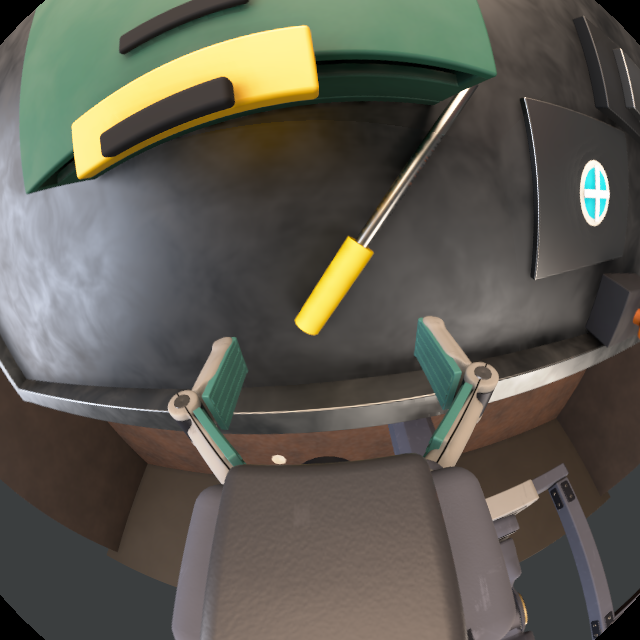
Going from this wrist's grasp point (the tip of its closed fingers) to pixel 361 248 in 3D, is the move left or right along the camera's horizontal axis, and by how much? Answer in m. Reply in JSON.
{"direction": "right", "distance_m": 0.021}

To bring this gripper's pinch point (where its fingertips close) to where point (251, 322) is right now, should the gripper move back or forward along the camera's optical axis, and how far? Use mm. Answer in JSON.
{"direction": "forward", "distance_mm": 62}

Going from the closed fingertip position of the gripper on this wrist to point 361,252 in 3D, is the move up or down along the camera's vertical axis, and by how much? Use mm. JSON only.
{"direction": "up", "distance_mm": 55}

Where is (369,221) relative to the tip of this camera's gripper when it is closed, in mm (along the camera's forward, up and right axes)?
(12, 75, 26)

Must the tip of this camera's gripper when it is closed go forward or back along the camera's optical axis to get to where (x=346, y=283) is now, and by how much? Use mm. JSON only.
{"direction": "forward", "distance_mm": 25}

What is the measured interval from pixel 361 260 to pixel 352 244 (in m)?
0.01

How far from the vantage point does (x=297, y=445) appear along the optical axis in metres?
1.76

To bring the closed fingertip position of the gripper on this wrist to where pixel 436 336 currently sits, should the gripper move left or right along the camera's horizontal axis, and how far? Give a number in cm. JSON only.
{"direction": "right", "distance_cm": 5.0}

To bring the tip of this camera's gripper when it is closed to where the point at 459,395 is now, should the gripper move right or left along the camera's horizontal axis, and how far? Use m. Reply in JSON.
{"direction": "right", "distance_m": 0.046}

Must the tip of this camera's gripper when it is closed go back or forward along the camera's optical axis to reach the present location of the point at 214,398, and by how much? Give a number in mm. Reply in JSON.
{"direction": "back", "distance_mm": 38}

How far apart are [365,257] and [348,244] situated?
1.3 cm

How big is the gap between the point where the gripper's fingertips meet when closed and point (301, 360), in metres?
0.09

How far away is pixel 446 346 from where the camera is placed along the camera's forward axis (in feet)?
0.34

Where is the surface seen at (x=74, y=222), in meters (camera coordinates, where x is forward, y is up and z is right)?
(0.140, 0.088, -0.222)

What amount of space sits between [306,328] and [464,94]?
0.653 feet

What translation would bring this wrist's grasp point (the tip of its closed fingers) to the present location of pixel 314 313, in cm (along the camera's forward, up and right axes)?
(3.5, 1.8, -0.8)

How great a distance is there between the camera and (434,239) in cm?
16.4

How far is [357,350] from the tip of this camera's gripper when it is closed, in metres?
0.08

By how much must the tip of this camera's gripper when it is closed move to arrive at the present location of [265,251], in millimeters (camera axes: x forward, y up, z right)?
(33, 61, -42)

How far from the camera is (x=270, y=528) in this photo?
24 mm
